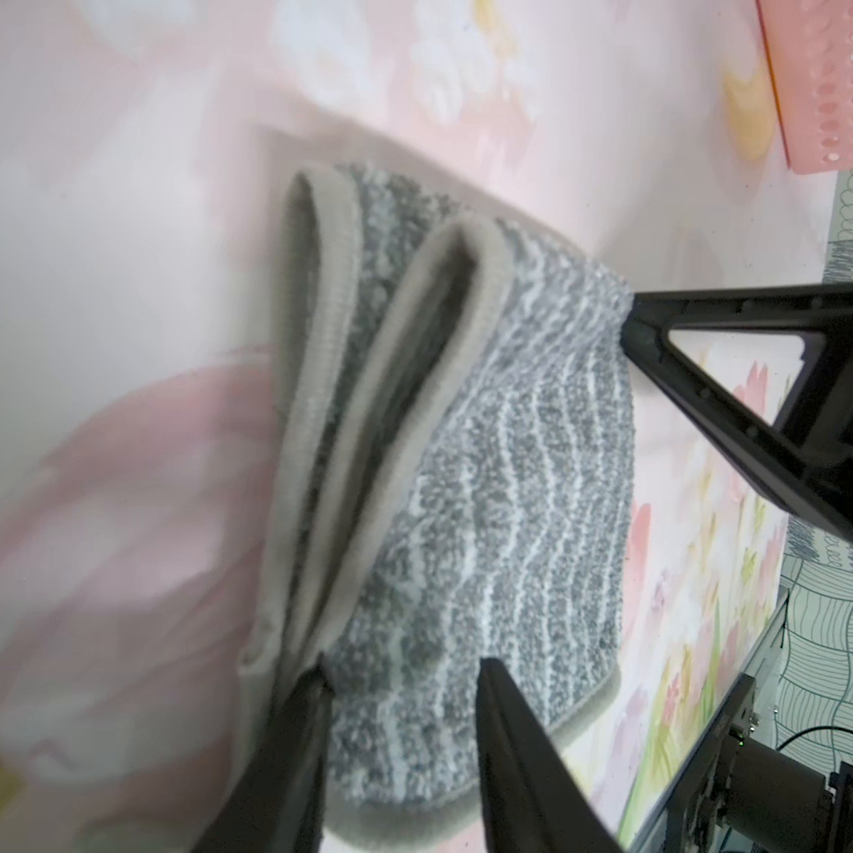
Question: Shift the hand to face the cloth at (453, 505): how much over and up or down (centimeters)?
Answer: right: 1.1 cm, then up: 2.1 cm

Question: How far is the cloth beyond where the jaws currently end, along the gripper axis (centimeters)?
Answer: roughly 2.7 cm

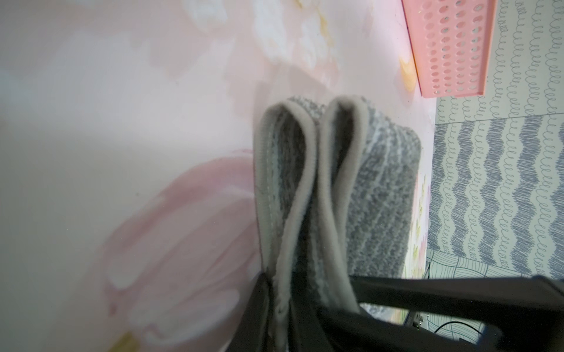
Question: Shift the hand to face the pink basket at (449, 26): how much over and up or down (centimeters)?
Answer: right: 21.6 cm, then up: 12.9 cm

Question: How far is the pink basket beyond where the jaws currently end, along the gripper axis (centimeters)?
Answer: roughly 23.8 cm

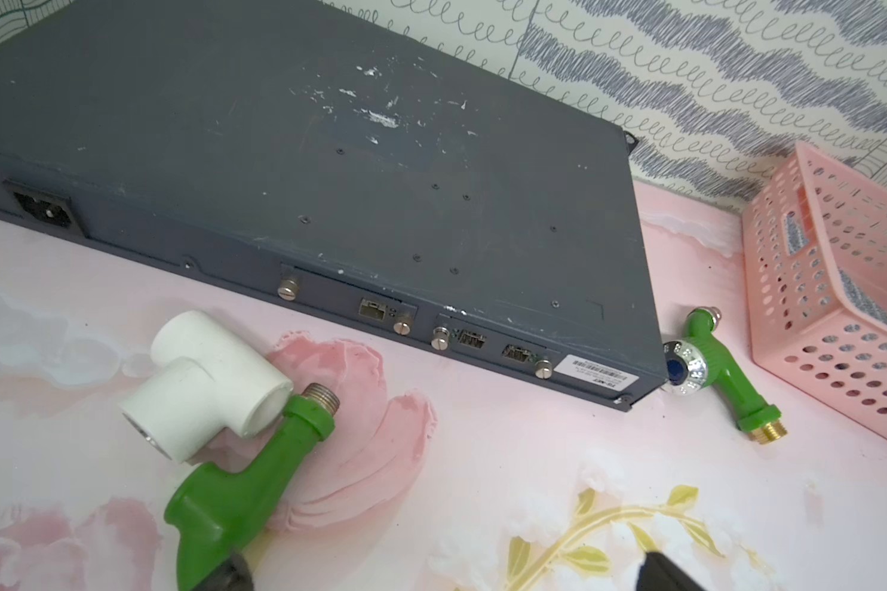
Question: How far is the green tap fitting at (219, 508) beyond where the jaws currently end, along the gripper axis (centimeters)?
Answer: roughly 6.4 cm

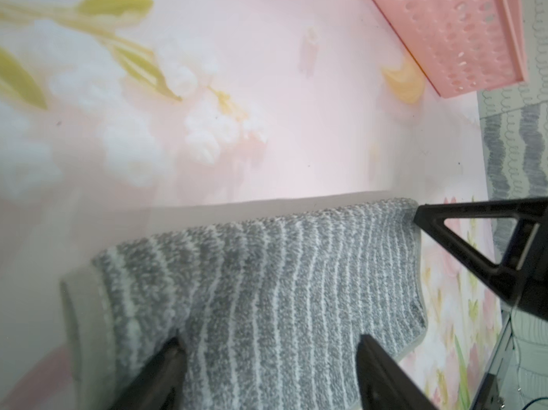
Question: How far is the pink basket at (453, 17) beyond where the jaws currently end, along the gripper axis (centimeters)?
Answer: roughly 22.8 cm

